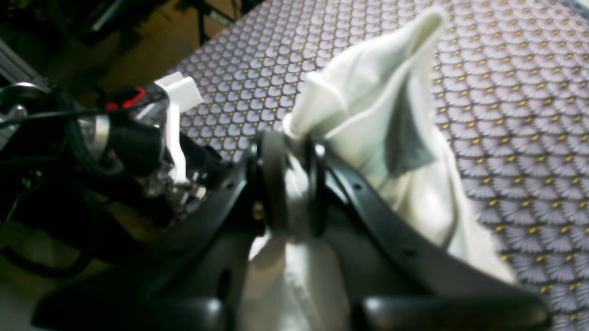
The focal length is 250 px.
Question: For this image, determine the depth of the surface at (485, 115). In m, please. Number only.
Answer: 0.306

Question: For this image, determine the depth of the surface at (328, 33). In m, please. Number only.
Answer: 0.468

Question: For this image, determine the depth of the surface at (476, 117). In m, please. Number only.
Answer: 0.308

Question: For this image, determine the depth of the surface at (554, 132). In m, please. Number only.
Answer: 0.275

